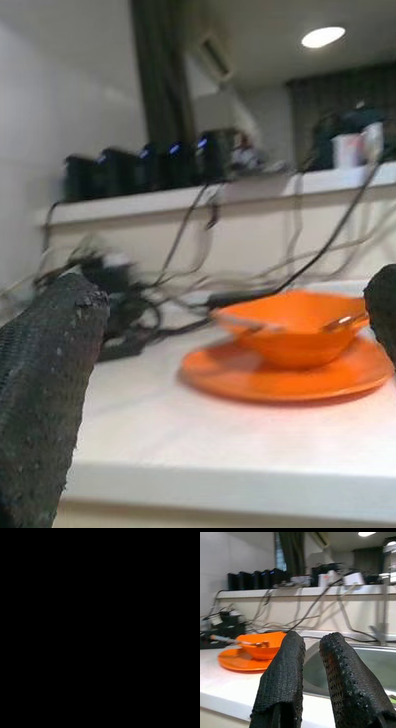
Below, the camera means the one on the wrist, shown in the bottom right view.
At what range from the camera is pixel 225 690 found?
36.6 centimetres

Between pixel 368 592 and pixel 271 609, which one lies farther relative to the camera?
pixel 271 609

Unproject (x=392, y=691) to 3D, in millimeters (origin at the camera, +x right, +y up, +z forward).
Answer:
(348, -225, 615)

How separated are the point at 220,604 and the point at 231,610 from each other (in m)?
0.165

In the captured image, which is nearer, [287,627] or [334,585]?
[334,585]

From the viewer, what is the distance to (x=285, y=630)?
0.833 meters

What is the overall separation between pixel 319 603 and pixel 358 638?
0.231 m

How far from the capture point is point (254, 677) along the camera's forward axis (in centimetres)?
42.2

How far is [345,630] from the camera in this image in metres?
0.757

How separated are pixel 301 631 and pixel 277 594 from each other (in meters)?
0.214

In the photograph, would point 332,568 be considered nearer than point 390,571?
No

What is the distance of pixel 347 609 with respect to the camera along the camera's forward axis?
2.415 ft

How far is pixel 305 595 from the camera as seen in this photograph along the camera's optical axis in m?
0.772

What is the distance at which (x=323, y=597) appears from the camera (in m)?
0.759

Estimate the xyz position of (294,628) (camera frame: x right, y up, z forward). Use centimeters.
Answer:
(-1.7, 0.7, 85.5)

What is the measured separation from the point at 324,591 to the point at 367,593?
6.81 inches

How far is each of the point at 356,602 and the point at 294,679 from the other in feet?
2.332

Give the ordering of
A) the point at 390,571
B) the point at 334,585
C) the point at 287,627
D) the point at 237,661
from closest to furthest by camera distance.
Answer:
1. the point at 390,571
2. the point at 237,661
3. the point at 334,585
4. the point at 287,627

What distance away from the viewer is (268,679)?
0.065 m

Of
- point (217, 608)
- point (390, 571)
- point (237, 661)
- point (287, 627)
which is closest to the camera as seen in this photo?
point (390, 571)

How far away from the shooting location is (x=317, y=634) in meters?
0.798

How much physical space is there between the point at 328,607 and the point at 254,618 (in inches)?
16.59

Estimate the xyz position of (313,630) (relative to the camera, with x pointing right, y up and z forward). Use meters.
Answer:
(0.075, 0.000, 0.819)
